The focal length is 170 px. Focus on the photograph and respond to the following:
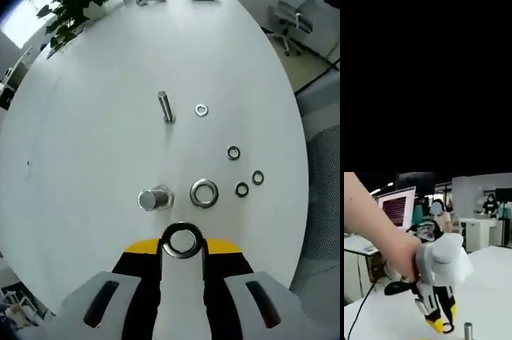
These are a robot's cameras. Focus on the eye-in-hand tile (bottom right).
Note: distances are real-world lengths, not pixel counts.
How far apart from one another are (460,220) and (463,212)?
2435 millimetres

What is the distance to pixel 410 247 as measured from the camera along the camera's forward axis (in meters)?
0.273

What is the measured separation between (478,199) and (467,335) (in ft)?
21.095

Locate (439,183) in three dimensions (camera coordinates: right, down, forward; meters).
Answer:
(0.326, -3.152, 6.699)

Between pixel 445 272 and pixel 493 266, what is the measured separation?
691mm

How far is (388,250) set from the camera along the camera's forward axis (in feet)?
0.870

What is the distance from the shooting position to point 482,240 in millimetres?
3699

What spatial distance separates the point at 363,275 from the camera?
1123 mm

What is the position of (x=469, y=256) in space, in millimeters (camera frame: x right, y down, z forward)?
(266, -1, 1037)

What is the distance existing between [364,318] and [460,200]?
21.371ft

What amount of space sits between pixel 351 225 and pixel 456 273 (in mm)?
178

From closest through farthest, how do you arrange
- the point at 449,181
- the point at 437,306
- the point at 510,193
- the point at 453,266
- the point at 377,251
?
the point at 453,266 < the point at 437,306 < the point at 377,251 < the point at 510,193 < the point at 449,181

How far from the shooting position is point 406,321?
1.514 feet

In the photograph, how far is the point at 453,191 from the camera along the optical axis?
644.6cm

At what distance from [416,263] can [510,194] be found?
171.33 inches

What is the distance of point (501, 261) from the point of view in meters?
0.900

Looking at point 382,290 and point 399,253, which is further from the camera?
point 382,290

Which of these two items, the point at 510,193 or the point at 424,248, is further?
the point at 510,193

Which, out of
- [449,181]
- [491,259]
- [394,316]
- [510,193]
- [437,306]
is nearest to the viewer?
[437,306]

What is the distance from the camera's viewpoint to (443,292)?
0.318m

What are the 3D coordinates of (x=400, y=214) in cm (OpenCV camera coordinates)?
(-15.2, -21.8, 85.4)

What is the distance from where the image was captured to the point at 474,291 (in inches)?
23.20

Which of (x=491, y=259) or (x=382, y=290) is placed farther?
(x=491, y=259)
